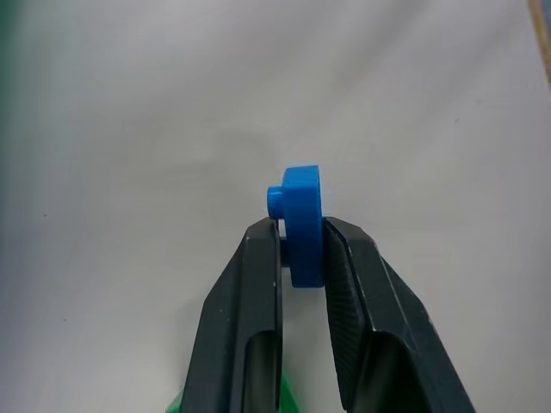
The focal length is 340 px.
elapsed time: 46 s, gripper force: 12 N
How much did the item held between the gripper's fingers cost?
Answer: The photo can't show what it cost, so I can't tell.
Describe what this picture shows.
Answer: A dark two-fingered gripper holds a small blue plastic piece above a plain pale surface, with a bit of something green at the bottom edge.
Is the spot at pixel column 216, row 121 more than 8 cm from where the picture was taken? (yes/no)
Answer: yes
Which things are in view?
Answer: Two dark gripper fingers, a small blue plastic piece, a pale surface, and part of something green.
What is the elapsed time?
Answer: 46 s
